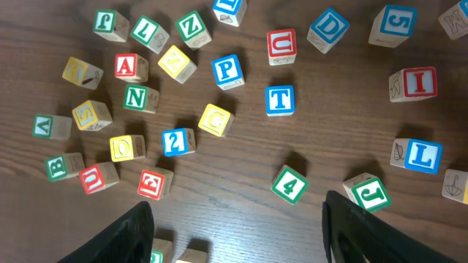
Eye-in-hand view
If we want the yellow block near (174, 61) and the wooden cube near (91, 114) less likely to touch, which way should the yellow block near (174, 61) be nudged sideways in the picture, right or left?
right
Once the picture is rotated 180 degrees, which would have the larger top-origin y pixel value, the wooden cube near (91, 114) or the yellow block near (174, 61)?
the yellow block
Which edge of the image, right or left, should be trimmed inward to remove the yellow block near (174, 61) while keeping the wooden cube near (91, 114)?
right
